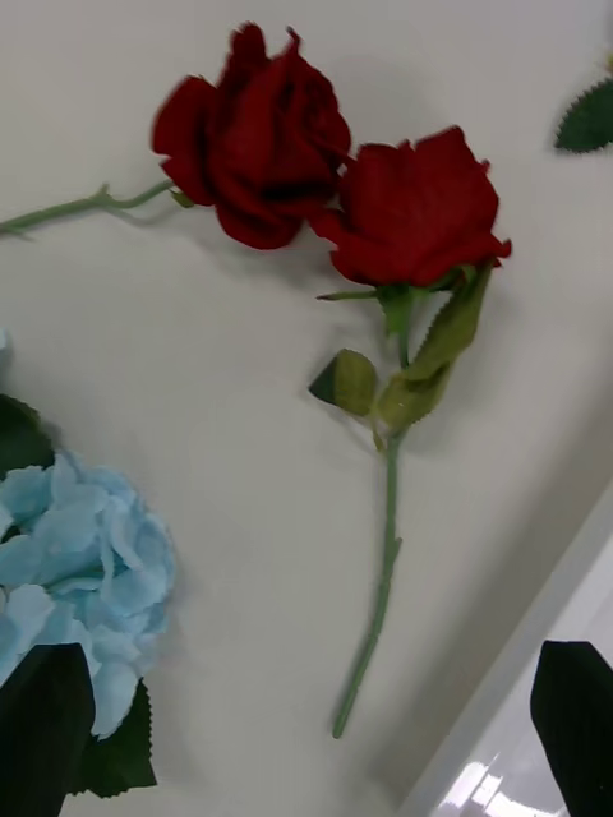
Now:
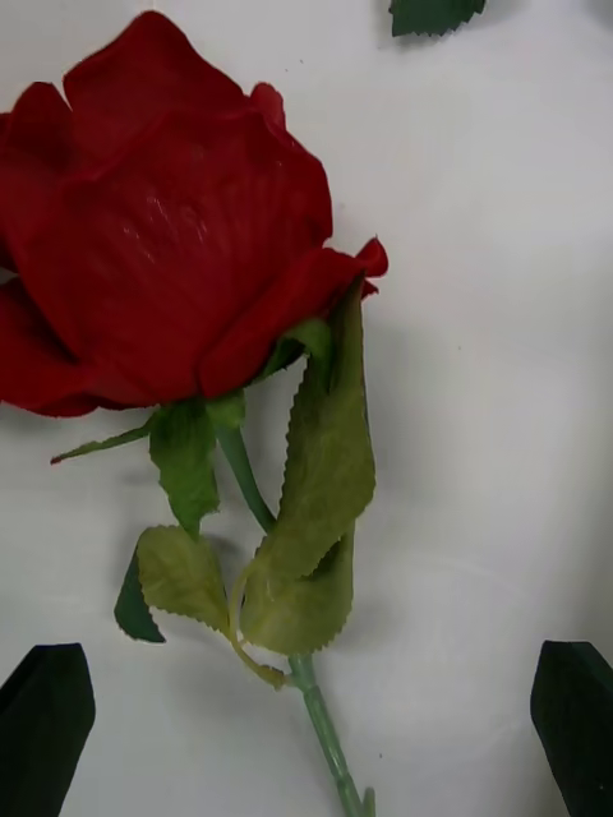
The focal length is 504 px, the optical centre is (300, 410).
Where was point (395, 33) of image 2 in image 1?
[555, 146]
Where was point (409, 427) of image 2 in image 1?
[490, 348]
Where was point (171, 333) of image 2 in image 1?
[412, 251]
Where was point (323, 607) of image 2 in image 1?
[423, 403]
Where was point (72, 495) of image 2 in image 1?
[304, 327]
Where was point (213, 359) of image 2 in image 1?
[424, 267]
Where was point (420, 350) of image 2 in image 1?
[511, 310]
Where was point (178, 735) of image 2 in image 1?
[309, 471]
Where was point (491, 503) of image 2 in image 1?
[520, 403]
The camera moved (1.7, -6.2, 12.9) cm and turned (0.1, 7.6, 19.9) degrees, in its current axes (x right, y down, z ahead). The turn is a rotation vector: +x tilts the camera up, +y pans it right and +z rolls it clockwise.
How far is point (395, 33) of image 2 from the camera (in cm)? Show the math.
In image 1: (555, 146)
Lens distortion: small
Without the rotation = (555, 146) rotated by (-0.1, -7.6, -19.9) degrees = (379, 102)
Parallax in y = 102 − 33 = 69 px
Pixels from centre = 102 − 410 = -308 px
Depth = (focal length × move down − pixels from centre × move ahead) / parallax = (504 × (-6.2) − (-308) × 12.9) / 69 = (-3124.8 − (-3973.2)) / 69 = 848.4 / 69 = 12.3 cm
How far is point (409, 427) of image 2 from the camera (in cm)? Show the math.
In image 1: (490, 348)
Lens distortion: small
Without the rotation = (490, 348) rotated by (-0.1, -7.6, -19.9) degrees = (388, 304)
Parallax in y = 304 − 427 = -123 px
Pixels from centre = 304 − 410 = -106 px
Depth = (focal length × move down − pixels from centre × move ahead) / parallax = (504 × (-6.2) − (-106) × 12.9) / (-123) = (-3124.8 − (-1367.4)) / (-123) = -1757.4 / (-123) = 14.3 cm
